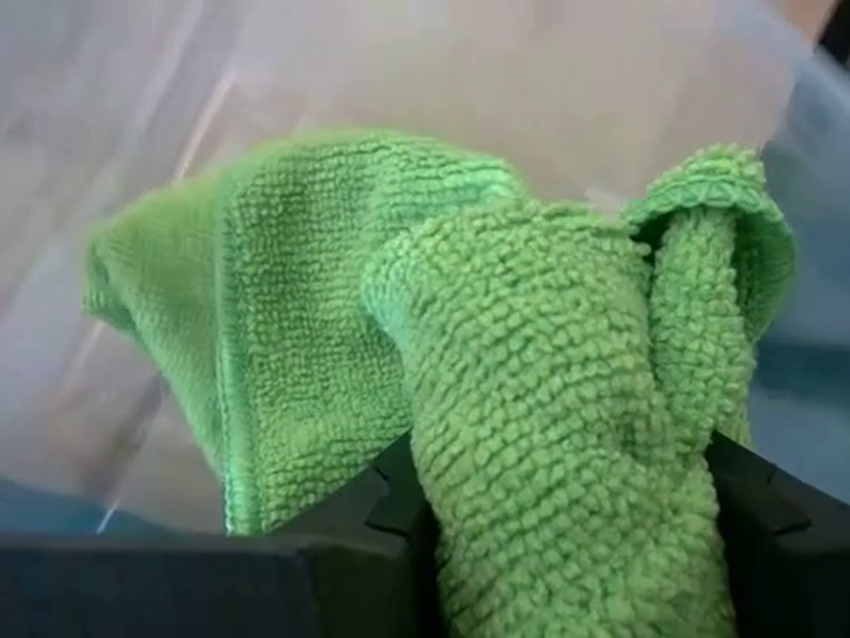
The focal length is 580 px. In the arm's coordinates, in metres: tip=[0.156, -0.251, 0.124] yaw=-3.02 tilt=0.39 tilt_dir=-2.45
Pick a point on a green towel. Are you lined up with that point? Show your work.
Green towel: at (556, 355)
Where the gripper would land: (427, 327)
Gap right in the picture ≈ -0.015 m (measured in the arm's xy plane; from this camera angle, the point appears right of the landing spot)
Gap up in the picture ≈ 0.020 m (measured in the arm's xy plane; from this camera angle, the point appears below the landing spot)
Picture right, in the arm's axes = (cos(yaw), sin(yaw)) = (cos(-3.02), sin(-3.02)) = (-0.993, -0.121)
Picture up, in the arm's axes = (-sin(yaw), cos(yaw)) = (0.121, -0.993)
Move = gap right · picture right + gap up · picture up = -0.015 · (-0.993, -0.121) + 0.020 · (0.121, -0.993) = (0.017, -0.018) m
Goal = tip + move = (0.156, -0.251) + (0.017, -0.018) = (0.173, -0.269) m
Distance to move = √(0.017² + (-0.018)²) = 0.025 m
Lined up (within 0.02 m)? 0.025 ≥ 0.02, so no
